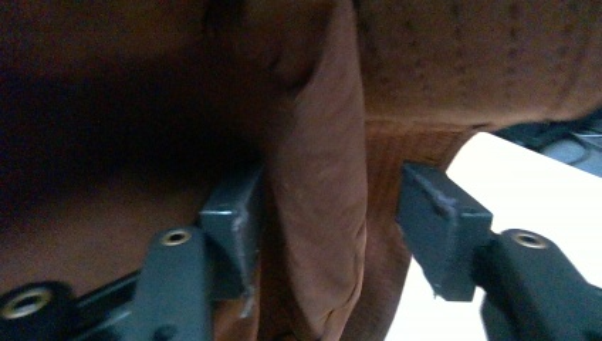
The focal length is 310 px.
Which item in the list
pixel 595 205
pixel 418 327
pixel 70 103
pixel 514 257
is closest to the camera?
pixel 514 257

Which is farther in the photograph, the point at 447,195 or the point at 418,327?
the point at 418,327

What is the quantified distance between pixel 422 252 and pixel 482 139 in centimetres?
57.9

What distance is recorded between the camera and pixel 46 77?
0.09 meters

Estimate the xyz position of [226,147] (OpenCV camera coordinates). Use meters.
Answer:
(-0.022, -0.007, 0.092)

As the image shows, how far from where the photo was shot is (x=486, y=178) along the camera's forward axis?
0.47 m

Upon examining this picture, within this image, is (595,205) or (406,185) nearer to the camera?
(406,185)

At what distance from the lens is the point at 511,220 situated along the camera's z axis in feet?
1.29

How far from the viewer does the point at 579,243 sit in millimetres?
353

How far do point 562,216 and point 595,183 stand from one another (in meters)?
0.10

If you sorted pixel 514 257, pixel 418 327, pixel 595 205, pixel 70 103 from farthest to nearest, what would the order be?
pixel 595 205 > pixel 418 327 > pixel 70 103 > pixel 514 257

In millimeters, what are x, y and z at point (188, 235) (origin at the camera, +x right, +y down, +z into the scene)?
(-25, 15, 70)

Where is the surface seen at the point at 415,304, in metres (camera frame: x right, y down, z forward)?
(0.117, 0.137, 0.312)

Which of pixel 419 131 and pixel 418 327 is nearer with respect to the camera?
pixel 419 131

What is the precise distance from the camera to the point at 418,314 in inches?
11.94

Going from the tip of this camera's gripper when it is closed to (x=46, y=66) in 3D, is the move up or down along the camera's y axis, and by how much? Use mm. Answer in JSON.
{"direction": "up", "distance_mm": 35}

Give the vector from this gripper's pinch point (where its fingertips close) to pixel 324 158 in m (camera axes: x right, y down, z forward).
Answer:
(-0.002, -0.010, -0.028)

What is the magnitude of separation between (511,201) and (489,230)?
17.15 inches

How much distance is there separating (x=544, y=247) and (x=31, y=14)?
13.2 centimetres

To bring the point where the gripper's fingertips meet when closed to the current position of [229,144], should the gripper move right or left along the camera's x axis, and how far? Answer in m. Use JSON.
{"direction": "left", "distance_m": 0.030}

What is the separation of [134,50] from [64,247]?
0.06 m

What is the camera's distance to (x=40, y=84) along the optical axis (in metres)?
0.09

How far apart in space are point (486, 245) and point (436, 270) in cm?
1.4

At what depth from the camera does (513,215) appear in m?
0.40

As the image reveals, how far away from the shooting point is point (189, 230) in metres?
0.07

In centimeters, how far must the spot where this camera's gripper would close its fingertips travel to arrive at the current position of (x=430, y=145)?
4.2

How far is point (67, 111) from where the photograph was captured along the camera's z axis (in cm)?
9.5
